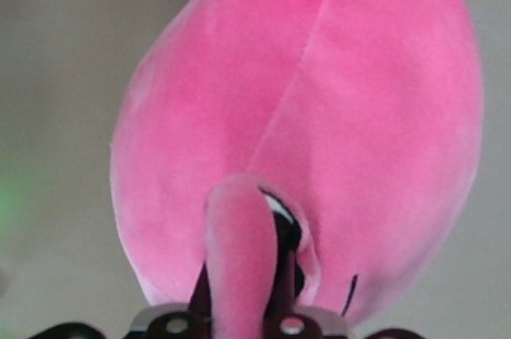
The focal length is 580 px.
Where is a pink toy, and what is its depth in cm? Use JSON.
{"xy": [313, 81], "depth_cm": 18.2}
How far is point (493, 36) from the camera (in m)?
0.499
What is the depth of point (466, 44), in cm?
22.2
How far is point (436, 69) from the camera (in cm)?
19.9
